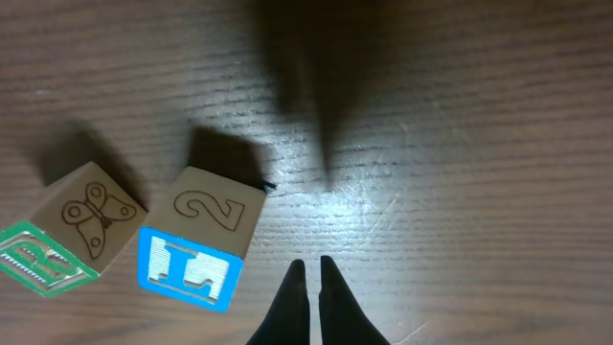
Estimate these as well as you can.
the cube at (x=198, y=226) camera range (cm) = 8.9
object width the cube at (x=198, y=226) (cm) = 2.9
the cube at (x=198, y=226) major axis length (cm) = 4.2
